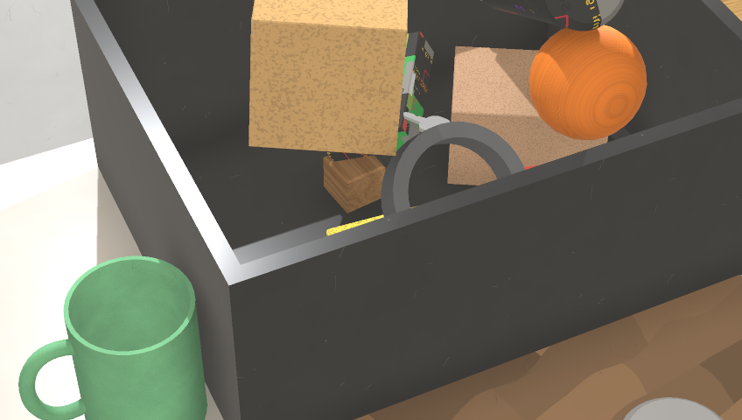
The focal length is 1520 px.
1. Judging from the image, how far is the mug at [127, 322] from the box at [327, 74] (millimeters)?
210 mm
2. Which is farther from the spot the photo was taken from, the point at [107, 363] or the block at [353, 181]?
The block at [353, 181]
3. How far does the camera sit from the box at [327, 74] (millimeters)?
961 mm
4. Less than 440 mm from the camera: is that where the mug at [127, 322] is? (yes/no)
No
